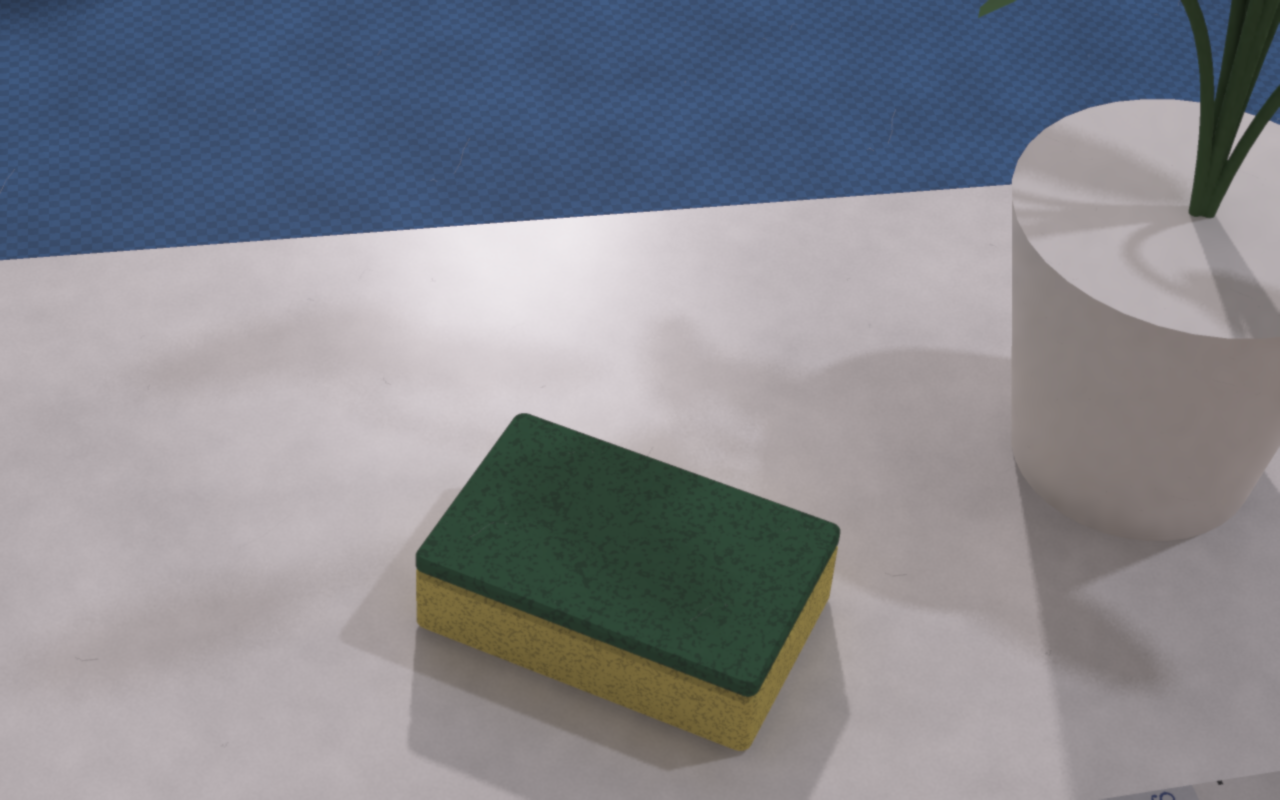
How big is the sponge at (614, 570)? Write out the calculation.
True size ≈ 11.0 cm
Endpoints: (450, 506), (804, 644)
Size in the image = √((804 - 450)² + (644 - 506)²) = 380 px
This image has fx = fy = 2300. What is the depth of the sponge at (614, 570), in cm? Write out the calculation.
Depth = focal length × true size / size in the image = 2300 × 11.0 / 380 = 66.6 cm
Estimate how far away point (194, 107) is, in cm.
191.9
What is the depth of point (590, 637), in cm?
64.4
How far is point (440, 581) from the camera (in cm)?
65.7
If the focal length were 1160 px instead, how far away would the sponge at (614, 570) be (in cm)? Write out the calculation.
Depth = focal length × true size / size in the image = 1160 × 11.0 / 380 = 33.6 cm
